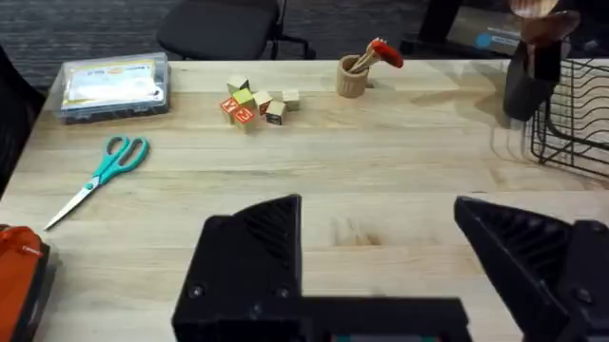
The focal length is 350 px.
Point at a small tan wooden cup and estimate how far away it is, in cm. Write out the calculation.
Pixel: (349, 81)
Edge pixels: (350, 97), (354, 55)
Span in pixels = √((354 − 350)² + (97 − 55)²) = 42 px
Actual span ≈ 7.9 cm
Depth = focal length × actual span / span in pixels = 350 × 7.9 / 42 = 65.8 cm
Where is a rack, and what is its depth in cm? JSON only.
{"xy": [567, 126], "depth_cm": 65.0}
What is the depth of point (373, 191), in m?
0.585
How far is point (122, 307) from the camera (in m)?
0.497
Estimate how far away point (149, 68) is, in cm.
67.2
